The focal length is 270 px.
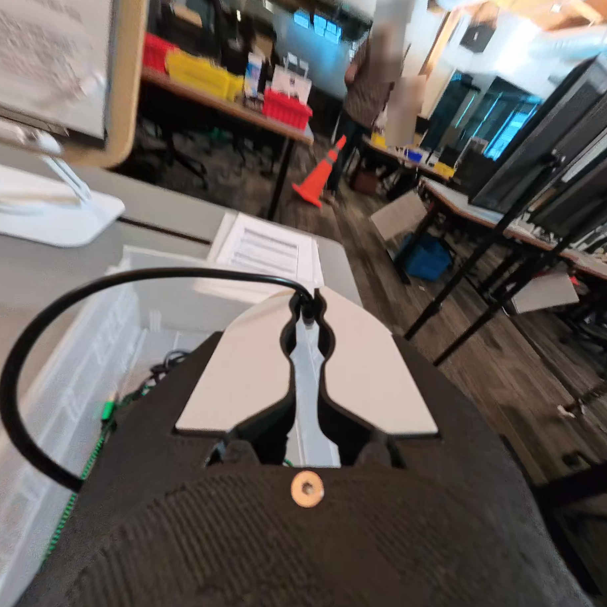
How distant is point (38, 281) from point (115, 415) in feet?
0.705

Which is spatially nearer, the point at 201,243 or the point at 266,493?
the point at 266,493

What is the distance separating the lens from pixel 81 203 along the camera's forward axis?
43.5cm

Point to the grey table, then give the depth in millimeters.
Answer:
(31,268), 328 millimeters

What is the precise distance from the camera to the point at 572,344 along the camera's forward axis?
8.416ft

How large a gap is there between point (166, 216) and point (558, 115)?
2.787ft

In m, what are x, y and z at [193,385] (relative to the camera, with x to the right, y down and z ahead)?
(-0.031, 0.023, 0.076)

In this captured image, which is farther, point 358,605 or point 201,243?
point 201,243

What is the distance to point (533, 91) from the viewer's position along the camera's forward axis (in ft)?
15.948

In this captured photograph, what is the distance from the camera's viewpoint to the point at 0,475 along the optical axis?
130 mm

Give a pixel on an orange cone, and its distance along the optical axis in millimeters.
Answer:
[319, 179], 2857 millimeters

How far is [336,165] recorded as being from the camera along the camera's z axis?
3.185 metres

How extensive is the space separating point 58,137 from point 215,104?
1323 mm

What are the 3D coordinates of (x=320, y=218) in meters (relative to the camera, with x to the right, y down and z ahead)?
(0.179, -0.884, 2.772)

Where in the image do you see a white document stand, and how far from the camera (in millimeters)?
(56, 213), 406 millimeters

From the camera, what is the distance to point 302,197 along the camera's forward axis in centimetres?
305.2

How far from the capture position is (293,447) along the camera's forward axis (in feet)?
0.881

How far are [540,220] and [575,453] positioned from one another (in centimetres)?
143.0

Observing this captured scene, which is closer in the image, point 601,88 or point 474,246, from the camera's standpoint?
point 601,88

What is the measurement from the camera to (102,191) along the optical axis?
500 millimetres

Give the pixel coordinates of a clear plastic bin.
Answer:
(87, 351)

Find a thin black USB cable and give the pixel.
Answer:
(93, 289)
